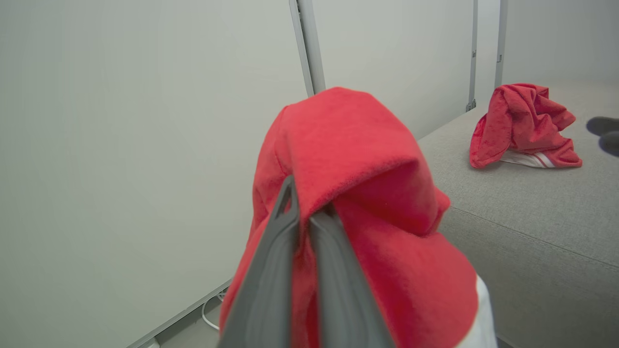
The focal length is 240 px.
How much greater is the camera distance to pixel [276, 28] than to pixel [160, 89]?
Answer: About 12.2 cm
From where this photo was taken, how far away is pixel [524, 239]?
Answer: About 33.8 cm
Looking at this photo, what's the depth of pixel [49, 230]?
Answer: About 45.2 cm
Range to pixel [376, 71]?
Answer: About 88.7 cm
How far would I have to move to get from pixel [524, 239] to pixel [376, 71] in a straight line?
Answer: About 72.3 cm
From where the camera is, is pixel [188, 69] the more distant one compared to pixel [247, 132]?
Answer: No
Pixel [188, 69] to pixel [49, 230], how far?
Answer: About 44.4 cm
